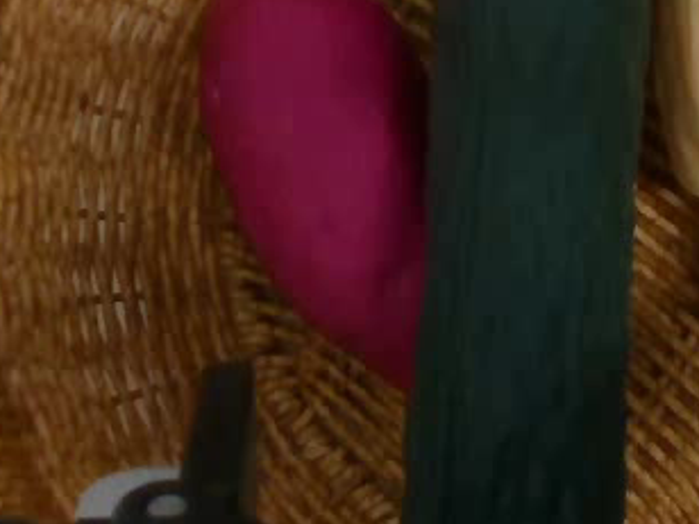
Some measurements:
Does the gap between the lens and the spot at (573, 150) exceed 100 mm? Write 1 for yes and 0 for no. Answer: 1
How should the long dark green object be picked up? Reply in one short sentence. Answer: Grip it gently across its narrow width and lift it slowly.
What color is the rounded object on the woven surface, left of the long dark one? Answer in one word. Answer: Magenta
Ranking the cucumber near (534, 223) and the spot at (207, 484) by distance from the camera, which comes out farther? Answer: cucumber near (534, 223)
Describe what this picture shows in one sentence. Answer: A close, dim view of a brown woven basket holding a smooth pinkish-purple oblong item beside a long dark green one, with part of a pale object at the right edge.
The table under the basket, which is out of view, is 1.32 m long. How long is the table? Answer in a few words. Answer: 1.32 m long
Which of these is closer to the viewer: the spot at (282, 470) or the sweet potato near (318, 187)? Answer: sweet potato near (318, 187)
